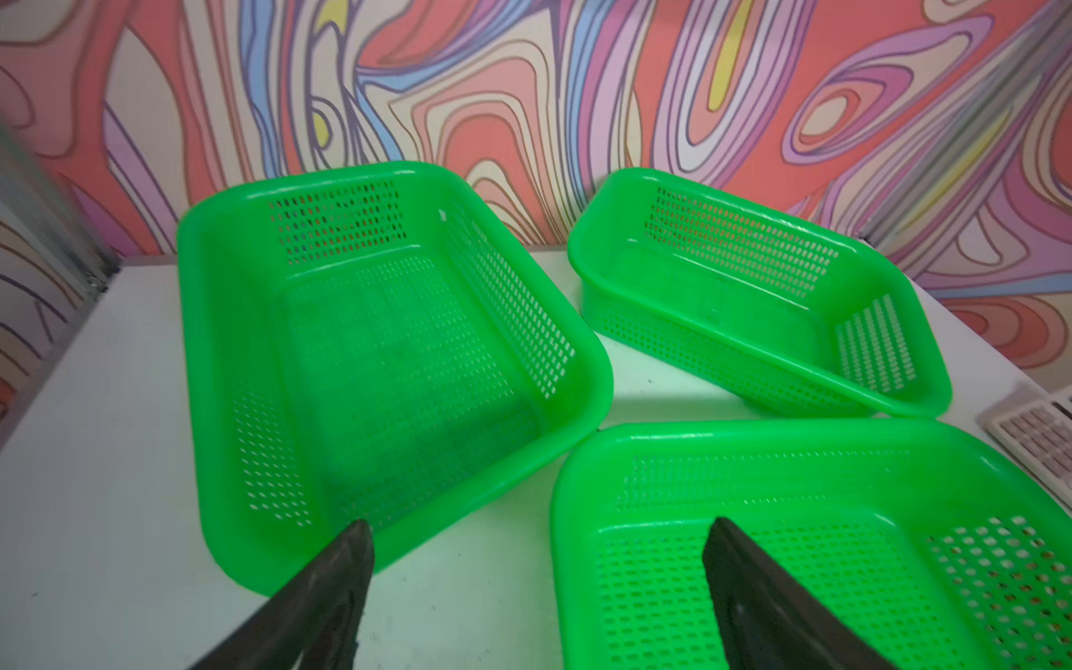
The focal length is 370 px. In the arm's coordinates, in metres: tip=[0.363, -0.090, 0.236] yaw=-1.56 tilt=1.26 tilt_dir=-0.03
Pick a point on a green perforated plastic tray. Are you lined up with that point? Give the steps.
Green perforated plastic tray: pixel (910, 526)
Spot straight below the gripper: (487, 662)
Error right in the picture: about 0.377 m
Error up in the picture: about 0.091 m
Picture right, in the arm's axes = (cos(yaw), sin(yaw)) = (cos(-1.56), sin(-1.56)) = (0.011, -1.000)
Picture up, in the arm's axes = (-sin(yaw), cos(yaw)) = (1.000, 0.011)
Move = error right * picture right + error up * picture up = 0.377 * (0.011, -1.000) + 0.091 * (1.000, 0.011) = (0.095, -0.376) m
Target = tip + move = (0.363, -0.090) + (0.095, -0.376) = (0.458, -0.466) m
Length of the move = sqrt(0.095^2 + (-0.376)^2) = 0.388 m
Lined up (within 0.02 m)? 0.388 >= 0.02, so no
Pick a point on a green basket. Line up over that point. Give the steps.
Green basket: pixel (400, 371)
Spot straight below the gripper: (487, 662)
Error right in the picture: about -0.106 m
Error up in the picture: about 0.206 m
Picture right, in the arm's axes = (cos(yaw), sin(yaw)) = (cos(-1.56), sin(-1.56)) = (0.011, -1.000)
Picture up, in the arm's axes = (-sin(yaw), cos(yaw)) = (1.000, 0.011)
Move = error right * picture right + error up * picture up = -0.106 * (0.011, -1.000) + 0.206 * (1.000, 0.011) = (0.205, 0.108) m
Target = tip + move = (0.363, -0.090) + (0.205, 0.108) = (0.568, 0.018) m
Length of the move = sqrt(0.205^2 + 0.108^2) = 0.232 m
Lined up already (within 0.02 m)? 0.232 >= 0.02, so no
